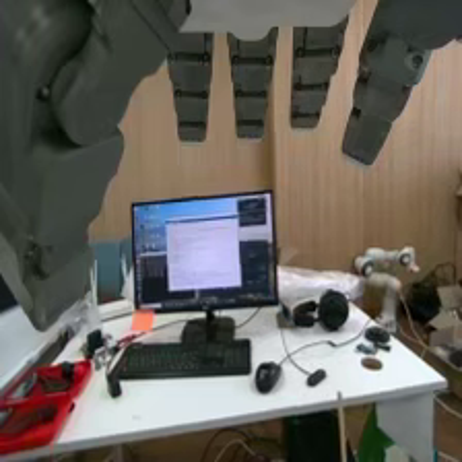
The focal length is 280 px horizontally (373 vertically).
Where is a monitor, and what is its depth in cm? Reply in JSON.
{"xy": [205, 252], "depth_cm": 105.5}
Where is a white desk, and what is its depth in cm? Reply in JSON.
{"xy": [308, 386], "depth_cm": 77.1}
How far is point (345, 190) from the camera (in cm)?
262.7
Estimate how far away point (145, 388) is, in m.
0.816
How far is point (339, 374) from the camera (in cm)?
80.6
